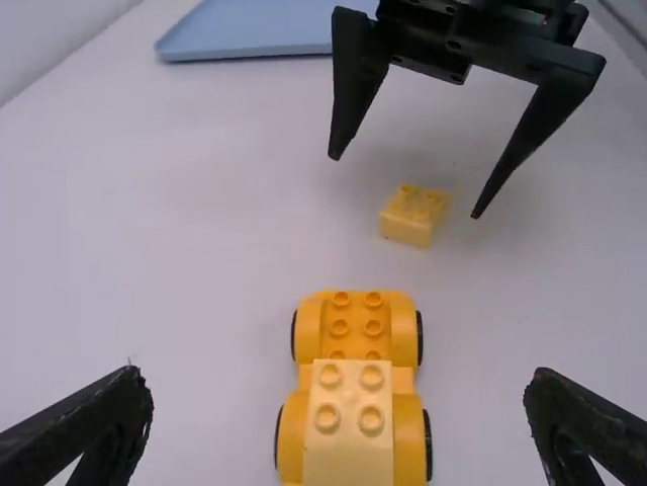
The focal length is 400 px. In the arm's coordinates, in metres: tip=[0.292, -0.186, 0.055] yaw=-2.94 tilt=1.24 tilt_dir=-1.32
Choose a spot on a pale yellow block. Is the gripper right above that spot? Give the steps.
Pale yellow block: at (349, 422)
Spot straight below the gripper: (360, 463)
Offset right in the picture ≈ -0.002 m
Offset up in the picture ≈ 0.013 m
Picture right, in the arm's axes = (cos(yaw), sin(yaw)) = (cos(-2.94), sin(-2.94)) = (-0.980, -0.200)
Picture up, in the arm's axes = (-sin(yaw), cos(yaw)) = (0.200, -0.980)
Move = offset right × picture right + offset up × picture up = -0.002 × (-0.980, -0.200) + 0.013 × (0.200, -0.980) = (0.005, -0.012) m
New position = tip + move = (0.292, -0.186) + (0.005, -0.012) = (0.297, -0.198) m
Length of the move = √(0.005² + (-0.012)²) = 0.013 m
Lined up (within 0.02 m)? 0.013 < 0.02, so yes
